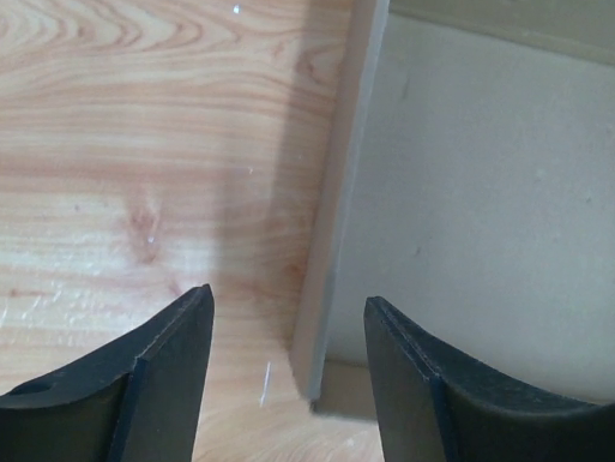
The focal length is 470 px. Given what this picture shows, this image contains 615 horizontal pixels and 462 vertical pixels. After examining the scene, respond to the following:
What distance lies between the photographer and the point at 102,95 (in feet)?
0.727

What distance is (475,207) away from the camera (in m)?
0.246

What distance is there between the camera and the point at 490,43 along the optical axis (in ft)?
0.804

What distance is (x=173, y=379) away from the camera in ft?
0.335

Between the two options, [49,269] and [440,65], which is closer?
[49,269]

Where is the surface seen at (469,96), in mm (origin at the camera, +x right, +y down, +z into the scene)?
(83, -69, 244)

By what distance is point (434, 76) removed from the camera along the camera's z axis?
0.242m

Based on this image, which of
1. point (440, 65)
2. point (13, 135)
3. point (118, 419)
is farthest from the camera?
point (440, 65)

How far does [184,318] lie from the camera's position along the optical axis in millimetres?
115

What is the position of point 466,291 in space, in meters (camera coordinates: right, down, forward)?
(0.083, 0.031, 0.246)

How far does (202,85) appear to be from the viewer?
22.8 centimetres

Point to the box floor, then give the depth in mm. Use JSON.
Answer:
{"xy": [499, 190], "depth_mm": 247}

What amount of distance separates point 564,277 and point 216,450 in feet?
0.668

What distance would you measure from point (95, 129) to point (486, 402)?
0.701 ft

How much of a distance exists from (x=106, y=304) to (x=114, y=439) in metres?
0.169

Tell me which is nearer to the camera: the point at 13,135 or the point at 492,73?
the point at 13,135

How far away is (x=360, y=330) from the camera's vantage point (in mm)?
239

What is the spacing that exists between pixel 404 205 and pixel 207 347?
13.5cm
